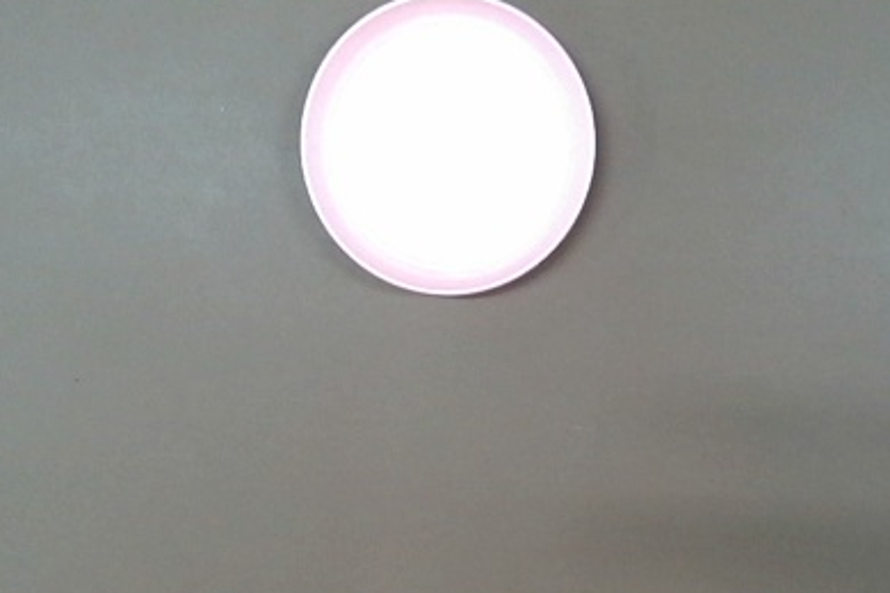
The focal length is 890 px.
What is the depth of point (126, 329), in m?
0.644
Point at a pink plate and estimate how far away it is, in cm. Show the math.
Position in the image: (450, 119)
Endpoints: (302, 142), (594, 142)
Size in pixels = 594 − 302 = 292 px
True size ≈ 19.7 cm
Distance from the camera = focal length × true size ÷ size in pixels = 890 × 19.7 ÷ 292 = 60.0 cm
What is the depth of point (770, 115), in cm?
61.1
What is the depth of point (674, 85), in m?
0.608
